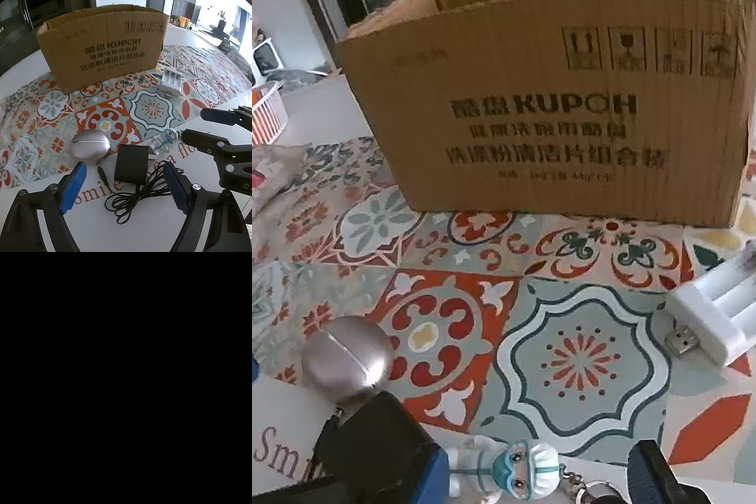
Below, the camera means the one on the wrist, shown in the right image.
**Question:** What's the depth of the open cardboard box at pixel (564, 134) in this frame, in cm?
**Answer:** From the viewpoint of this photo, the open cardboard box at pixel (564, 134) is 23.0cm away.

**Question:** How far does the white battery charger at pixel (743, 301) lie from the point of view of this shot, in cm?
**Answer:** In camera coordinates, the white battery charger at pixel (743, 301) has a depth of 19.5cm.

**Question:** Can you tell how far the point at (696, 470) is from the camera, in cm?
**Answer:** The distance from the camera to the point at (696, 470) is 14.9cm.

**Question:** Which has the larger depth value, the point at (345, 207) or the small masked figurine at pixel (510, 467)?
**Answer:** Depth comparison of the point at (345, 207) and the small masked figurine at pixel (510, 467): the farther is the point at (345, 207).

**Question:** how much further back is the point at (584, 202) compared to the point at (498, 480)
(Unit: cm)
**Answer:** From the viewpoint, the point at (584, 202) is farther than the point at (498, 480) by approximately 11.7cm.

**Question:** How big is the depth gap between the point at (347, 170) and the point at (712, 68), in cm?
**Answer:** The depth offset of the point at (347, 170) relative to the point at (712, 68) is 24.7cm.

